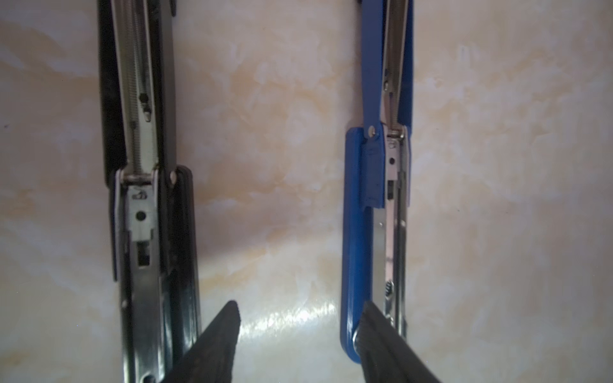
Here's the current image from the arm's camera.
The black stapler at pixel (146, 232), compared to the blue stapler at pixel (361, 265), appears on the left side in the image.
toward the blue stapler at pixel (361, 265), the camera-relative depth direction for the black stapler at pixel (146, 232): farther
